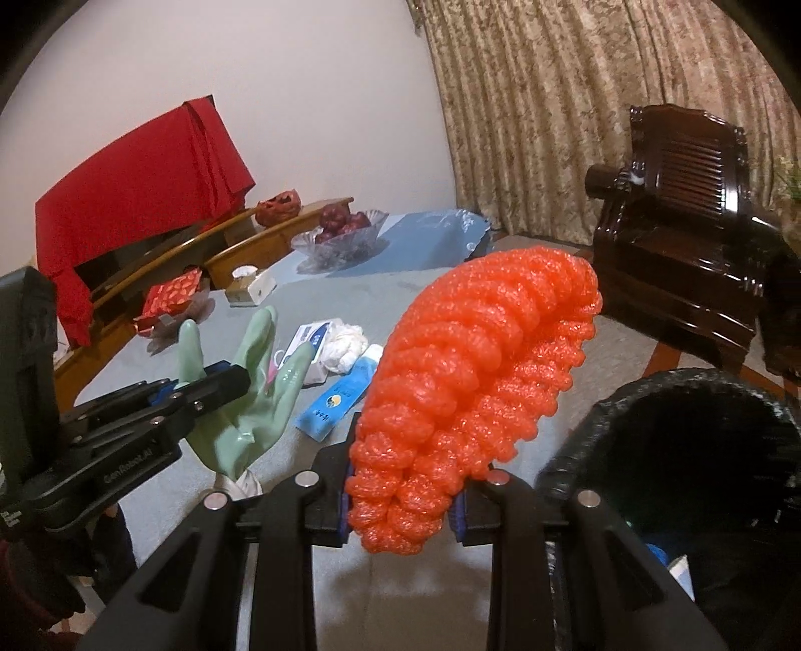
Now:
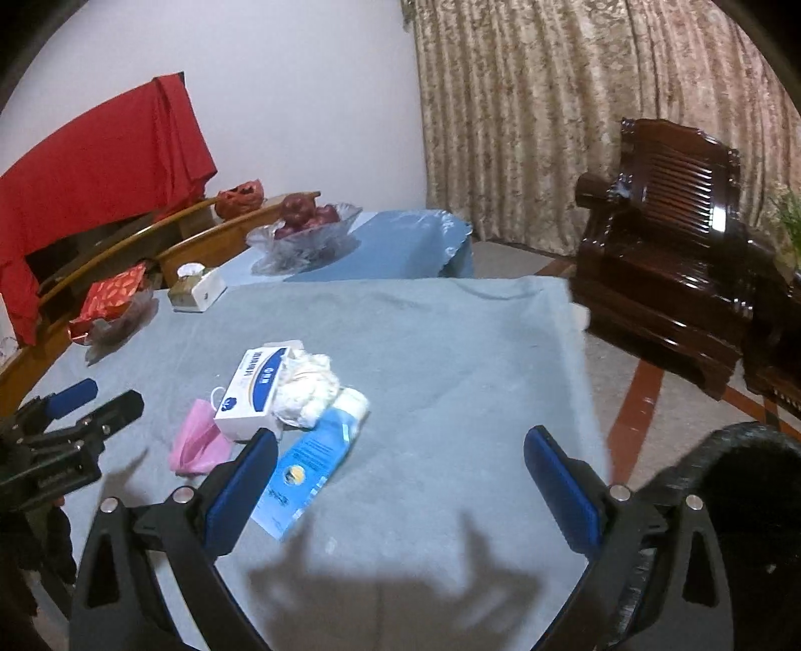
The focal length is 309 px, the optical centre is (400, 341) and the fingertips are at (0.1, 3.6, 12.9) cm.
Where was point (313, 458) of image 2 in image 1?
[347, 389]
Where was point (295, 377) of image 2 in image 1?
[336, 338]
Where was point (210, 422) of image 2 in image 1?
[273, 374]
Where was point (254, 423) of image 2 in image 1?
[306, 370]
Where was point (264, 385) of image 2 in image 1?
[314, 346]
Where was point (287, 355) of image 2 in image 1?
[330, 326]
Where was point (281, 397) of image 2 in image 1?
[326, 351]
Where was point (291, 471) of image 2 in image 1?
[331, 398]
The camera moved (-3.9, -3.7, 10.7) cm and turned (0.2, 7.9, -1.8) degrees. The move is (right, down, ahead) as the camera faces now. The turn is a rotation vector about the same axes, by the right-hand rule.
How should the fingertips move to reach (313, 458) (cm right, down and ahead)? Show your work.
Match in image 1: (347, 389)
Lens distortion: too large to triangulate
Estimated depth ≈ 21.7 cm
Right of the camera ≈ -6.6 cm
Down from the camera ≈ 8.9 cm
From the fingertips = (right, down, depth) − fingertips = (-6.6, 8.9, 21.7) − (0.1, 3.6, 12.9) = (-6.7, 5.3, 8.8) cm
Between the fingers? no
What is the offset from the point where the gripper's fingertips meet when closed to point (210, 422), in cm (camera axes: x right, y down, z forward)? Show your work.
Match in image 1: (273, 374)
Lens distortion: too large to triangulate
Estimated depth ≈ 23.6 cm
Right of the camera ≈ -17.4 cm
Down from the camera ≈ 7.5 cm
From the fingertips = (right, down, depth) − fingertips = (-17.4, 7.5, 23.6) − (0.1, 3.6, 12.9) = (-17.5, 3.9, 10.7) cm
Between the fingers? no
